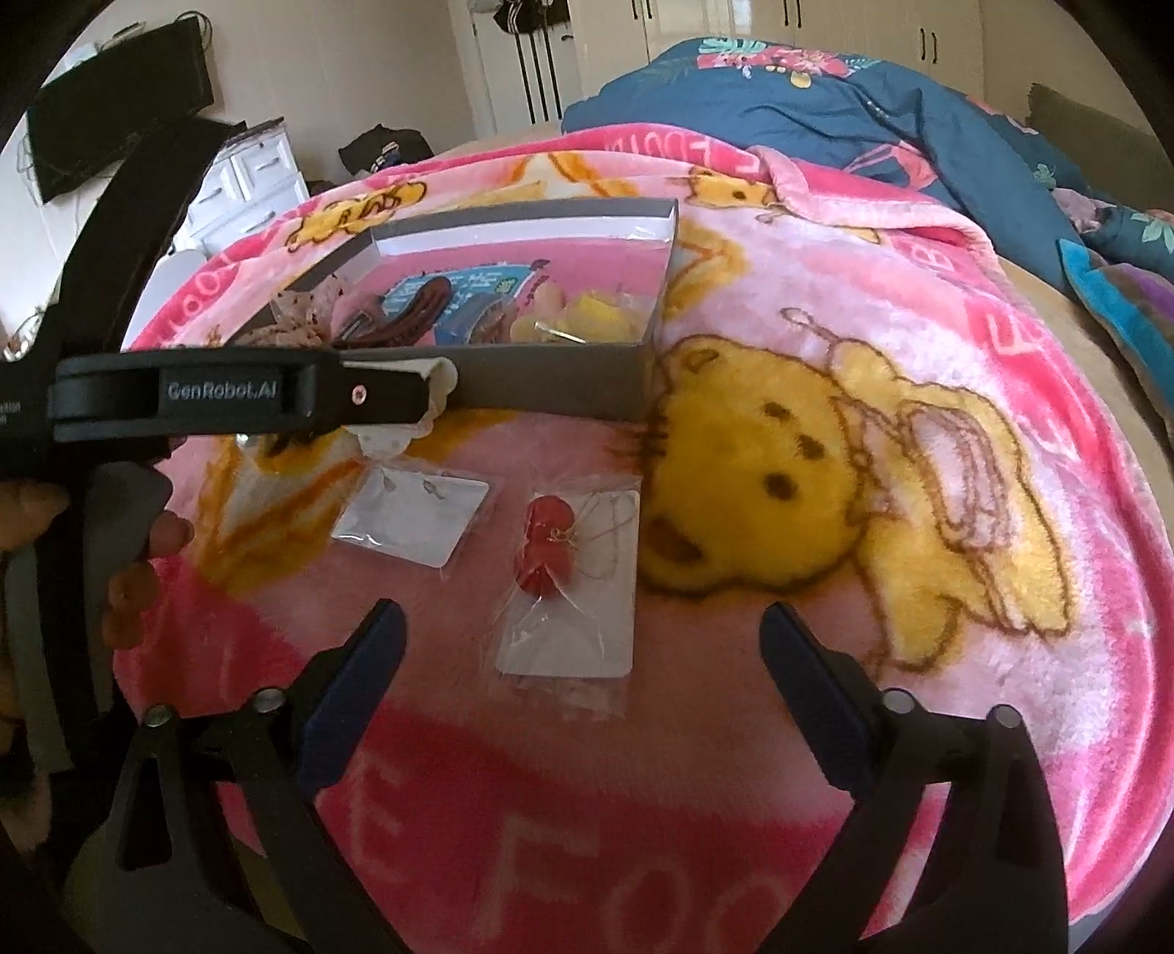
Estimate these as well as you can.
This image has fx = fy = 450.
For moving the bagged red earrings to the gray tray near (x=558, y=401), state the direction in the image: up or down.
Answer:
Up.
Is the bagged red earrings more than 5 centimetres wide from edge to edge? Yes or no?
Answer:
No.
